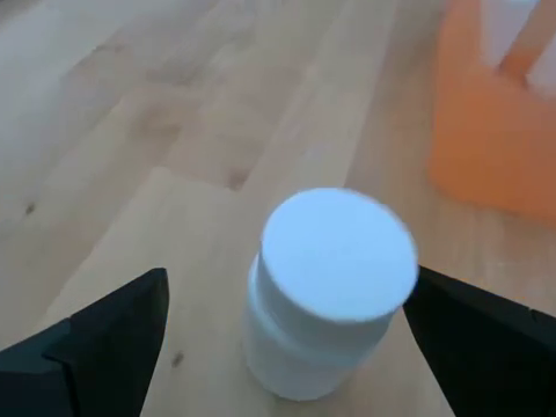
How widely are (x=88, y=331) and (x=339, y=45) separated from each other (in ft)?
0.893

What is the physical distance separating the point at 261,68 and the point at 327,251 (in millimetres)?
199

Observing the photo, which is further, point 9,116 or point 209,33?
point 209,33

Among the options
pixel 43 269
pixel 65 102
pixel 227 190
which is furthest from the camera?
pixel 65 102

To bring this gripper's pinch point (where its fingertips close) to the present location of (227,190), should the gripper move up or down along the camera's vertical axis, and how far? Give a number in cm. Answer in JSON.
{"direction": "up", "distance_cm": 2.9}

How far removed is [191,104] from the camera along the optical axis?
22.3cm

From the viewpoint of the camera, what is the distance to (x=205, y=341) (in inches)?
5.46

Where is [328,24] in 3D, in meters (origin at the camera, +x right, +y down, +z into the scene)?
(0.039, -0.146, 0.302)

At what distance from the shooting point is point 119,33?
265mm

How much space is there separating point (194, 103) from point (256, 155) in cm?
5.6

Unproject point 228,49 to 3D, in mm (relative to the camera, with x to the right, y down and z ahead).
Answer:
(-36, -113, 265)

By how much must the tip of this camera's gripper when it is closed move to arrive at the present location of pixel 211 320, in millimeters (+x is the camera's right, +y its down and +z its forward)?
(-27, 23, 34)

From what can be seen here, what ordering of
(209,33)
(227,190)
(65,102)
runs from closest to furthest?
(227,190) → (65,102) → (209,33)

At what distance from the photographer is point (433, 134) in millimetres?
223

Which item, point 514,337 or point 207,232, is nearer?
point 514,337

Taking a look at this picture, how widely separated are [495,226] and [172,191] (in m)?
0.158

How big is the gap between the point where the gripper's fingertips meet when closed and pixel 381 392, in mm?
63

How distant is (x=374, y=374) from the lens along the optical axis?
139 mm

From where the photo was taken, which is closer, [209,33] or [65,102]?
[65,102]

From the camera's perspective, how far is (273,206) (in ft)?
0.597

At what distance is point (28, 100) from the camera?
0.210 metres

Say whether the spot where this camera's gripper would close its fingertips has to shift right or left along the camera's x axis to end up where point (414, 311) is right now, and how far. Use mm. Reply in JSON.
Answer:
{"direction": "right", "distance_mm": 35}

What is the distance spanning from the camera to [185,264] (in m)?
0.157

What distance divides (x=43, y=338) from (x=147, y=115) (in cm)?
17.3

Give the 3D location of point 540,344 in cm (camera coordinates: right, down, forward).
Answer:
(4.3, 2.2, 6.5)

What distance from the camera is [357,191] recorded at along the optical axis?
0.636 feet

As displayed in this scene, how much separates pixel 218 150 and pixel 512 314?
157 millimetres
